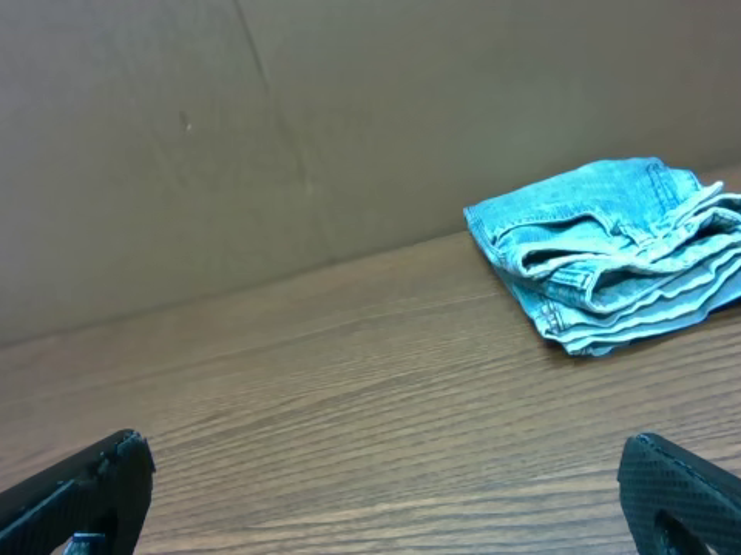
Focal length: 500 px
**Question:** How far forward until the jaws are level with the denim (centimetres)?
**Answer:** ~27.2 centimeters

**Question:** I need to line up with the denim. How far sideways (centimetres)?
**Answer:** right 21.1 centimeters

